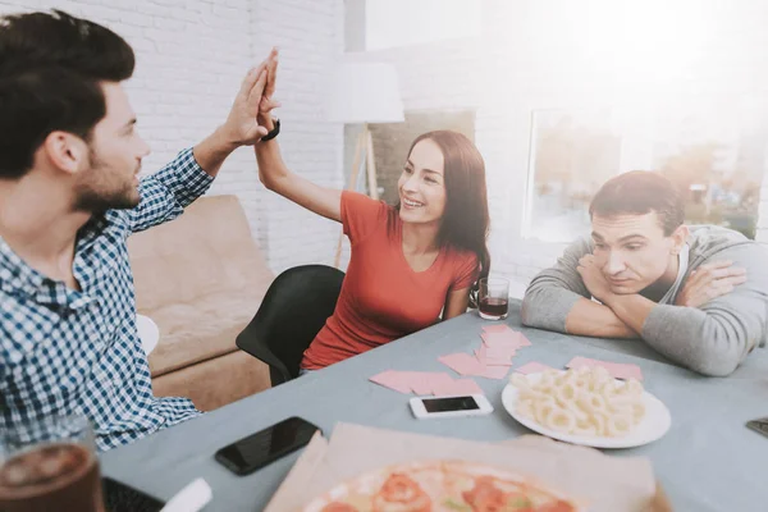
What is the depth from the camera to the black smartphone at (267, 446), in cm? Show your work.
Opposite edges: (223, 466), (314, 425)
True size across the line of sight ≈ 16.1 cm
Apparent size = sqrt((314 - 223)^2 + (466 - 425)^2) = 100 px
Focal length ≈ 560 px
Distance from the camera = focal length * true size / apparent size = 560 * 16.1 / 100 = 90.2 cm
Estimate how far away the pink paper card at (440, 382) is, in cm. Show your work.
Opposite edges: (442, 372), (442, 395)
True size across the line of sight ≈ 4.8 cm
Apparent size = 395 - 372 = 23 px
Distance from the camera = focal length * true size / apparent size = 560 * 4.8 / 23 = 116.9 cm
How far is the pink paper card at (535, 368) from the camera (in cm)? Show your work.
Opposite edges: (515, 371), (548, 365)
True size across the line of sight ≈ 7.7 cm
Apparent size = sqrt((548 - 515)^2 + (371 - 365)^2) = 34 px
Distance from the camera = focal length * true size / apparent size = 560 * 7.7 / 34 = 126.8 cm
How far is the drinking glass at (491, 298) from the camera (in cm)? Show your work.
Opposite edges: (492, 277), (492, 320)
True size across the line of sight ≈ 12.5 cm
Apparent size = 320 - 277 = 43 px
Distance from the camera = focal length * true size / apparent size = 560 * 12.5 / 43 = 162.8 cm
